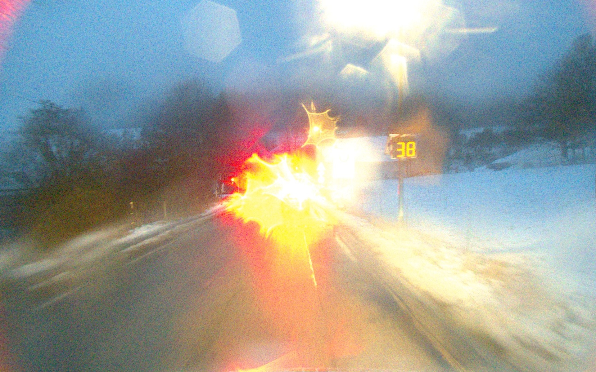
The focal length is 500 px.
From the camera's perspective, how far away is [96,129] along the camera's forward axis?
16.1 metres

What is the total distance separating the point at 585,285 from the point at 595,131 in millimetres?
70958

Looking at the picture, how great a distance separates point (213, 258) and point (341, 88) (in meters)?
19.2

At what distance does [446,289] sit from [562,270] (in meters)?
4.25

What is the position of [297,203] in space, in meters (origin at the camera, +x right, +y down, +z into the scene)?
(-0.27, 1.00, 25.83)

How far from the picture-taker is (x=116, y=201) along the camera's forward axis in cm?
2152

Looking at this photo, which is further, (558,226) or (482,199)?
(482,199)

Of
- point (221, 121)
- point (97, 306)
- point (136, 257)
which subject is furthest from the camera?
point (221, 121)

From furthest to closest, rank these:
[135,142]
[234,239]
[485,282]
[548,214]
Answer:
[135,142] → [548,214] → [234,239] → [485,282]

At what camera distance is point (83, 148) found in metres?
15.4

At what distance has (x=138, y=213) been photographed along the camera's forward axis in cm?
2263

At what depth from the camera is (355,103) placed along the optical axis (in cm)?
2849

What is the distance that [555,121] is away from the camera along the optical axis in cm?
7066

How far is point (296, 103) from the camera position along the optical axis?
1124 inches

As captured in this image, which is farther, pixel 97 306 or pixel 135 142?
pixel 135 142

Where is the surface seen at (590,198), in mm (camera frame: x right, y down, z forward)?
(13690, 702, 23829)

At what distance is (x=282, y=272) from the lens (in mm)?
8889

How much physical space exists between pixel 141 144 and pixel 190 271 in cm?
2119

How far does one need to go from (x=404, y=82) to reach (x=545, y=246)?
558cm

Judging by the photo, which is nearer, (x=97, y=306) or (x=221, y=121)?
(x=97, y=306)

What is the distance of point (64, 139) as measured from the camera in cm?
1527

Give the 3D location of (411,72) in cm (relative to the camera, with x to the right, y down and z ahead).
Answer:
(267, -262, 1238)

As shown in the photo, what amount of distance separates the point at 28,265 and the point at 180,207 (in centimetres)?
1574
